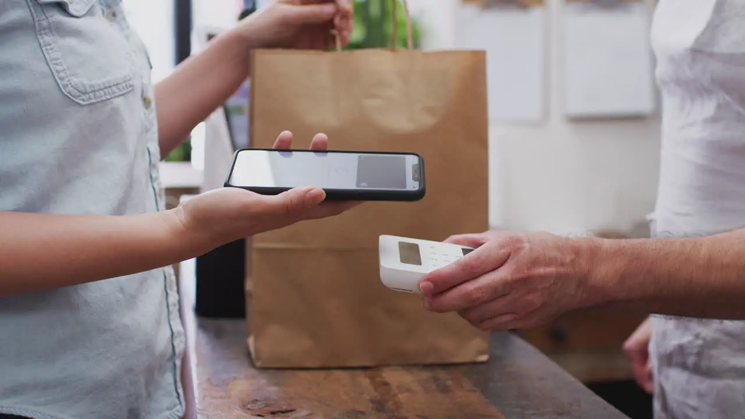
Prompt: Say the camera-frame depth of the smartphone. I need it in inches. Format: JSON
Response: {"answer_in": 29.5}

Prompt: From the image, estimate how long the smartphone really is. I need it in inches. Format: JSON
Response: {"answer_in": 5.9}

